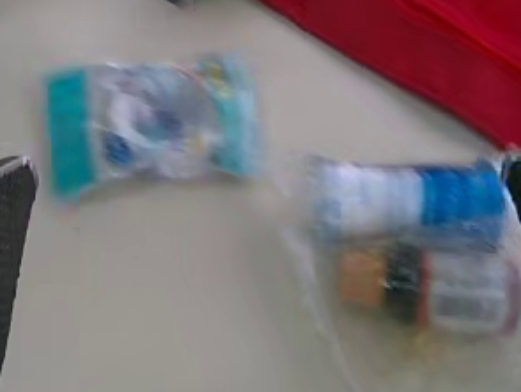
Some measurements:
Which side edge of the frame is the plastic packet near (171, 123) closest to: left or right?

left

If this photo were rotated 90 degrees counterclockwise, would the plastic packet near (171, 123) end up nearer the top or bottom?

bottom

